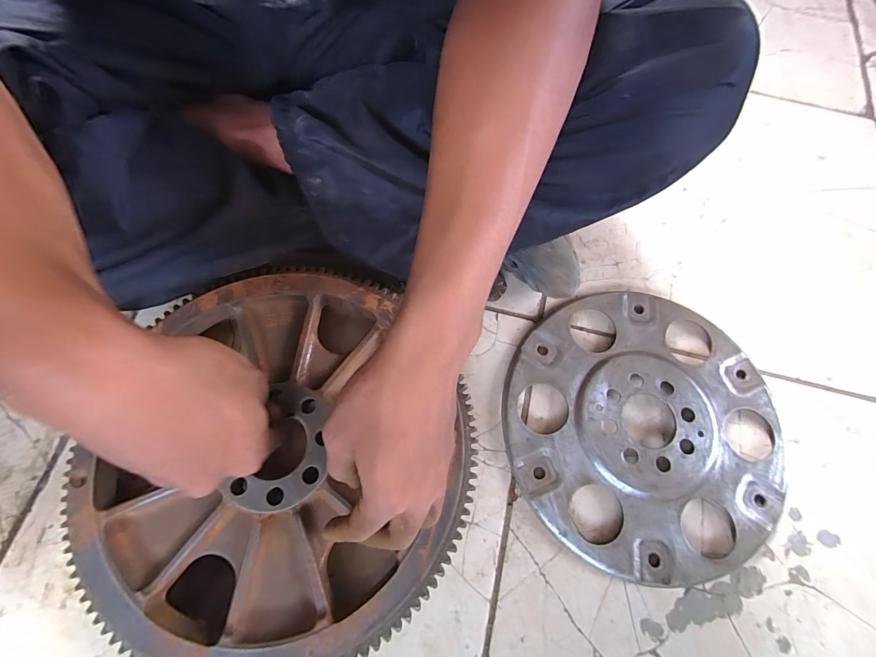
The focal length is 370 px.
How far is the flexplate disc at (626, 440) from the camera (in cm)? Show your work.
Edge pixels: (643, 292), (643, 584)
True span ≈ 27.7 cm
Apparent span = 584 - 292 = 292 px
Distance = focal length · true span / apparent span = 370 · 27.7 / 292 = 35.1 cm
